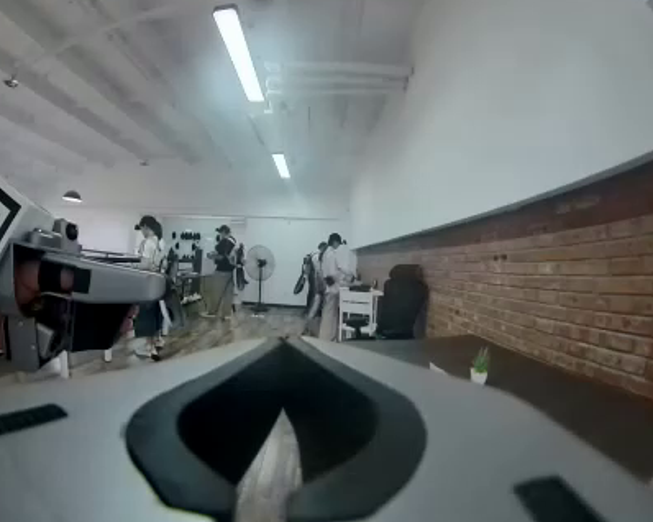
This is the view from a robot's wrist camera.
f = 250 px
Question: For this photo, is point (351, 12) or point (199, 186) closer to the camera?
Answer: point (351, 12)

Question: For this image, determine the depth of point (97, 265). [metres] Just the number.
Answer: 0.15

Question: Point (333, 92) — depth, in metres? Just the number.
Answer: 2.07

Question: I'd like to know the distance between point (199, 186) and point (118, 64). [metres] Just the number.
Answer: 3.16

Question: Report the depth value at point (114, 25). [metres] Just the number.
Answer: 1.08

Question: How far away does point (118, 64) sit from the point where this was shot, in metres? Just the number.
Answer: 1.81

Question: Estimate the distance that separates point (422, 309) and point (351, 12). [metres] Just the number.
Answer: 2.71

